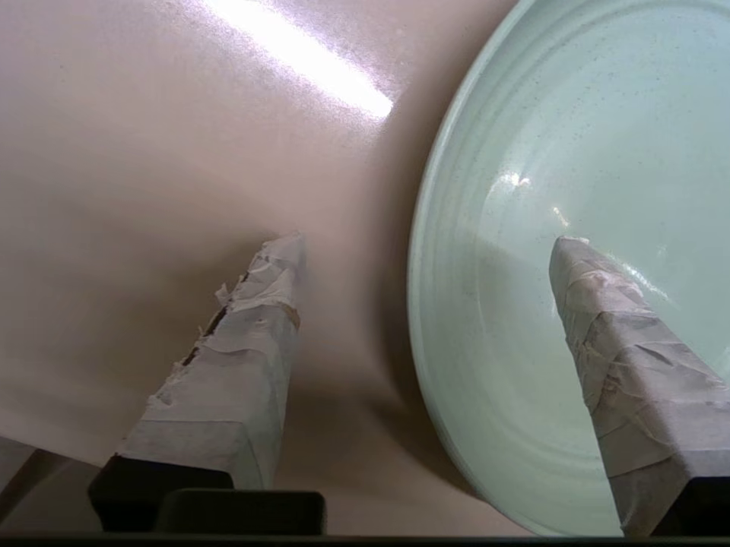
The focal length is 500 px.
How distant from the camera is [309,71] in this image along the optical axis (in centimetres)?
12.8

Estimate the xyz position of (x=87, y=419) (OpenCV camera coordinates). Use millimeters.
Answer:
(-73, 39, 133)

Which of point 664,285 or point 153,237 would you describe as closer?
point 153,237

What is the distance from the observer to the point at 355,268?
0.143 meters

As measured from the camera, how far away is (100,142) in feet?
0.390

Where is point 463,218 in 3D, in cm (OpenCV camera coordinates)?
(2.9, -1.6, 14.2)

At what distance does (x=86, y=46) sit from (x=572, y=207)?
137 millimetres

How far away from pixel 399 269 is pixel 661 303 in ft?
0.317

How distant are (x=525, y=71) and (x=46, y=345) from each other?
147 millimetres

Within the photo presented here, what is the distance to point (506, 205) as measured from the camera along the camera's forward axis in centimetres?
14.4

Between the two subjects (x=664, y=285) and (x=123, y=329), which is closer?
(x=123, y=329)

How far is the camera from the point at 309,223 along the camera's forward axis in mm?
136

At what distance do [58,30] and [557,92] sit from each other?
0.128 metres

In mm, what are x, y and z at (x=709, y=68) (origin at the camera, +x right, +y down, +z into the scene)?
(111, -66, 151)

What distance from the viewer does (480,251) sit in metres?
0.143

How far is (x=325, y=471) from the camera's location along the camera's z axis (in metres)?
0.153

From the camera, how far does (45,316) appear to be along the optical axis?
12.6 cm

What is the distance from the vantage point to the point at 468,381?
0.498 feet

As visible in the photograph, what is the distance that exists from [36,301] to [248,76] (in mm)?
76

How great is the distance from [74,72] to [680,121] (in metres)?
0.174
